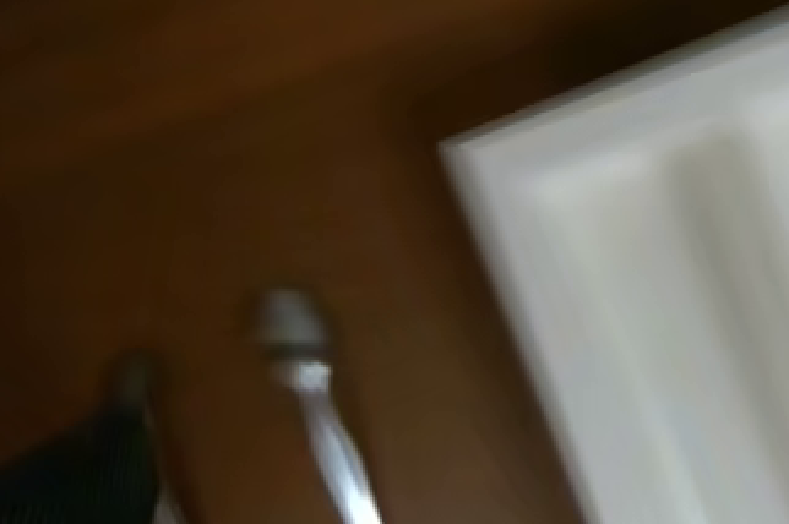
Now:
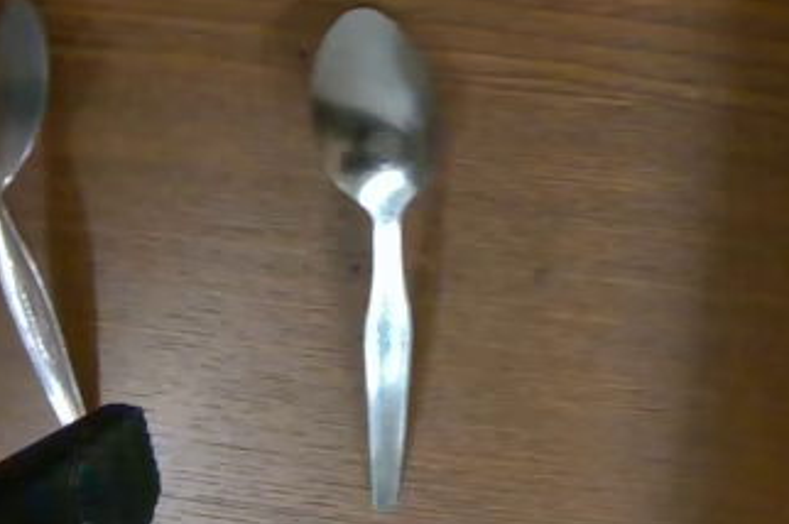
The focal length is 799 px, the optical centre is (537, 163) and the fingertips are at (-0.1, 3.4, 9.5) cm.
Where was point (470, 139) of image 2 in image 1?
[352, 337]
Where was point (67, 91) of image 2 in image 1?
[161, 394]
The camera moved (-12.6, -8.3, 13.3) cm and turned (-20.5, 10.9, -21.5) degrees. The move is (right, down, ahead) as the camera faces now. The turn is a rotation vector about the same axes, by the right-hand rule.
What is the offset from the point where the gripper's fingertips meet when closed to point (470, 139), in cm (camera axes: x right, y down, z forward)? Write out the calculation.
Same point in image 1: (352, 337)
Lens distortion: small
Without the rotation = (352, 337) rotated by (20.5, -10.9, 21.5) degrees = (183, -61)
Disparity in x = 183 − 470 = -287 px
Pixels from centre = 183 − 537 = -354 px
Depth = (focal length × move right − pixels from centre × move ahead) ÷ disparity = (799 × (-12.6) − (-354) × 13.3) ÷ (-287) = (-10067.4 − (-4708.2)) ÷ (-287) = -5359.2 ÷ (-287) = 18.7 cm
Right of the camera = (x − centre x) × depth ÷ focal length = (470 − 537) × 18.7 ÷ 799 = -1.6 cm
Down from the camera = (y − centre y) × depth ÷ focal length = (139 − 163) × 18.7 ÷ 799 = -0.6 cm
Offset = (right, down, depth) − fingertips = (-1.6, -0.6, 18.7) − (-0.1, 3.4, 9.5) = (-1.5, -4.0, 9.2) cm
Would the fingertips close on that exact spot? no
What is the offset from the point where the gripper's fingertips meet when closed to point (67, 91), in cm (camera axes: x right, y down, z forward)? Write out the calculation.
Same point in image 1: (161, 394)
Lens distortion: small
Without the rotation = (161, 394) rotated by (20.5, -10.9, 21.5) degrees = (-52, -84)
Disparity in y = -84 − 91 = -175 px
Pixels from centre = -84 − 163 = -247 px
Depth = (focal length × move down − pixels from centre × move ahead) ÷ disparity = (799 × (-8.3) − (-247) × 13.3) ÷ (-175) = (-6631.7 − (-3285.1)) ÷ (-175) = -3346.6 ÷ (-175) = 19.1 cm
Right of the camera ≈ -11.4 cm
Down from the camera ≈ -1.7 cm
Offset = (right, down, depth) − fingertips = (-11.4, -1.7, 19.1) − (-0.1, 3.4, 9.5) = (-11.3, -5.1, 9.6) cm
Would the fingertips close on that exact spot? no
